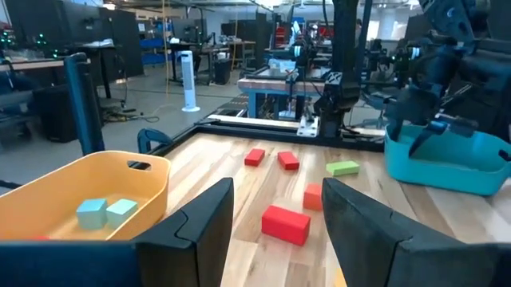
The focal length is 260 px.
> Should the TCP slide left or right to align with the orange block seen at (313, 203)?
Right
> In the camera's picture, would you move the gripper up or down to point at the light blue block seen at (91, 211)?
Down
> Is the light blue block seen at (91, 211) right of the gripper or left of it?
Left
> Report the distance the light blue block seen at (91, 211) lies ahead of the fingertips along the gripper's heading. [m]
Around 0.198 m
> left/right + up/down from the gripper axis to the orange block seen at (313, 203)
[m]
0.077 m to the right; 0.170 m down
